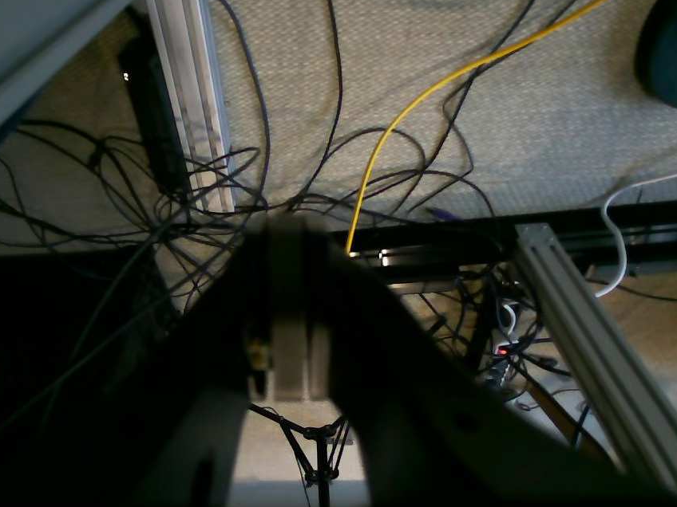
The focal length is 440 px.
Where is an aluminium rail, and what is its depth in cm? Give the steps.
Pixel: (594, 363)
Opposite edges: (595, 414), (653, 377)
Span in pixels = sqrt((653 - 595)**2 + (414 - 377)**2) = 69 px
Physical span ~ 8.7 cm
Distance from the camera = focal length * physical span / span in pixels = 440 * 8.7 / 69 = 55.5 cm
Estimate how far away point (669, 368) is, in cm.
107.8
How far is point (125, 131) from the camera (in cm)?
65.9
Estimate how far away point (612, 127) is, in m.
0.662
